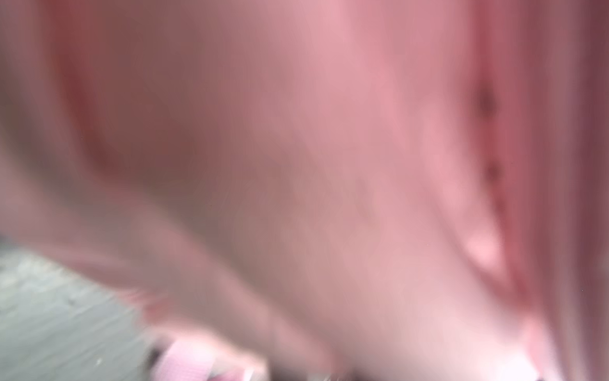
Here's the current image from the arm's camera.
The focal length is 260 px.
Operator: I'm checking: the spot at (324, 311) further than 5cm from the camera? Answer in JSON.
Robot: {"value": true}
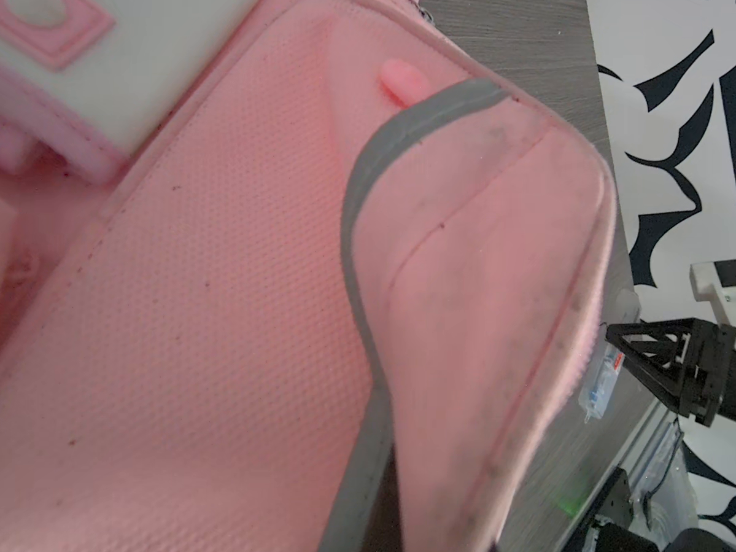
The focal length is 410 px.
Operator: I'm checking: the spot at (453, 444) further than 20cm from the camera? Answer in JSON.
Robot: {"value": false}
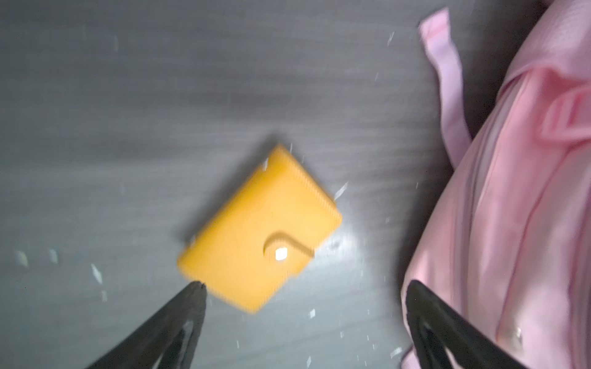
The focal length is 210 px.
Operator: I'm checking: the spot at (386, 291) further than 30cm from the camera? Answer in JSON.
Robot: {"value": false}
